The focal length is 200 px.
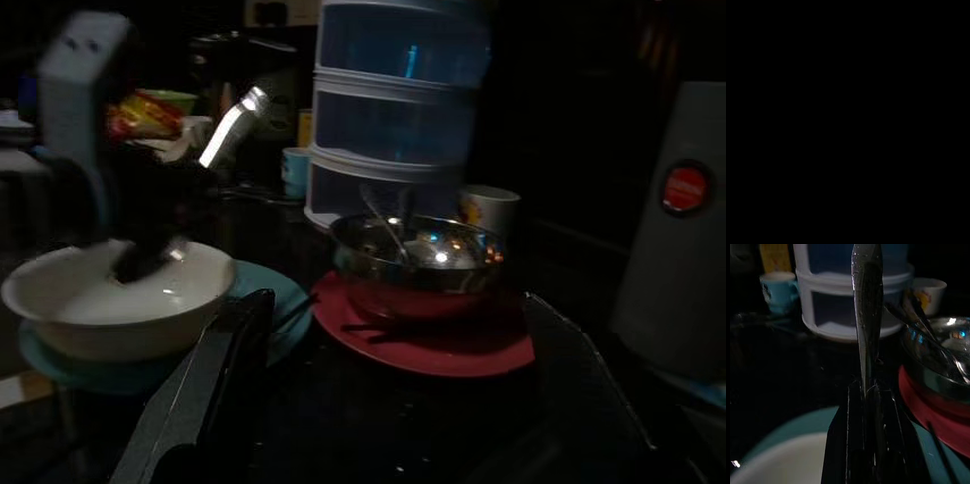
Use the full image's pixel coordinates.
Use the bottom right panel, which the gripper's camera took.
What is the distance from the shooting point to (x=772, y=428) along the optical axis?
0.228 meters

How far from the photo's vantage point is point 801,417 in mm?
225

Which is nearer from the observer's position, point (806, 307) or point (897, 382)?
point (897, 382)

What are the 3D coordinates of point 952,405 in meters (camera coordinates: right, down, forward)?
(0.102, 0.041, 0.199)

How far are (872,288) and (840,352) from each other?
260 millimetres

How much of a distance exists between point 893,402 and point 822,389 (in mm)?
208

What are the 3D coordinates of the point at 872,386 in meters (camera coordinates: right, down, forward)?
(0.010, 0.010, 0.091)

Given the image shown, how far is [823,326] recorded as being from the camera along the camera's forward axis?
15.13 inches

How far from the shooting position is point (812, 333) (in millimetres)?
406

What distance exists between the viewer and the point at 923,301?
0.412 meters

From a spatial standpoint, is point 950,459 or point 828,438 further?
point 950,459

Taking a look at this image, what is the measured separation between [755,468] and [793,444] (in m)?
0.029

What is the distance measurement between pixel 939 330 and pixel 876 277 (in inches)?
8.02

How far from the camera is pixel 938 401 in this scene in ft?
0.688

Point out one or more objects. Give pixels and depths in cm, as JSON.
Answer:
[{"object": "metal spoon", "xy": [865, 309], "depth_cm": 9.5}]

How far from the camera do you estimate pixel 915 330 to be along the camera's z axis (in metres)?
0.257

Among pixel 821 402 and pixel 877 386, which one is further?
pixel 821 402

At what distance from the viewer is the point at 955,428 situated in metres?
0.212
